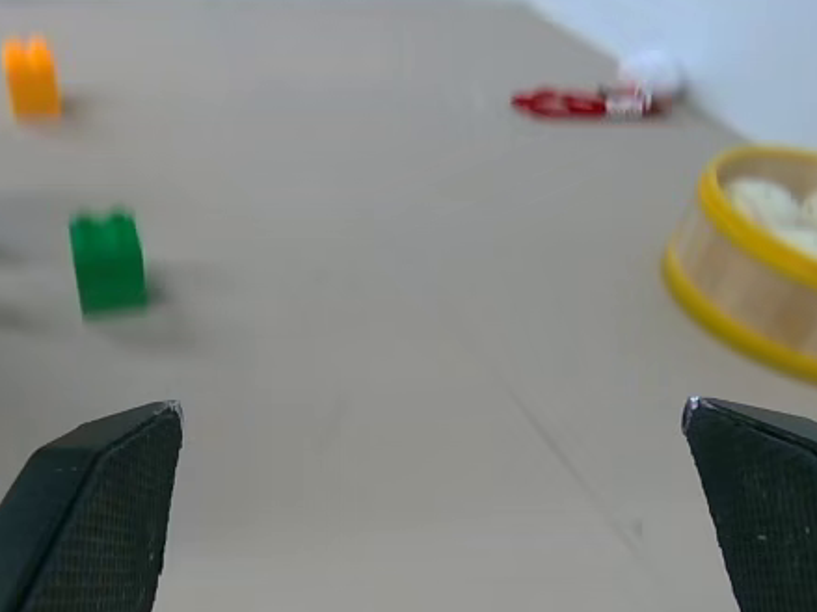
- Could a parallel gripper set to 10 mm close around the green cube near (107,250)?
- nope
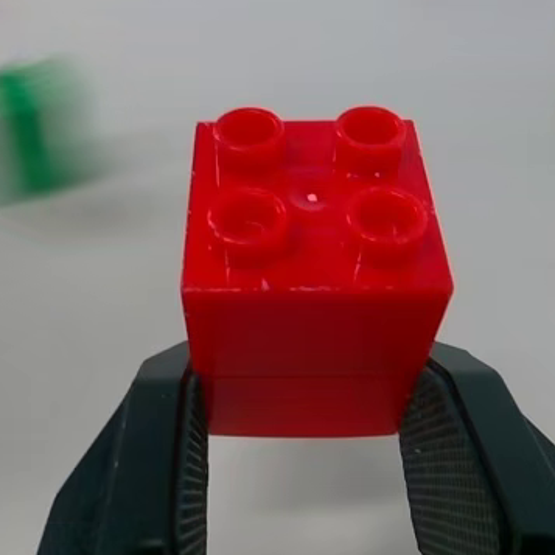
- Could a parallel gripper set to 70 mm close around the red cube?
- yep
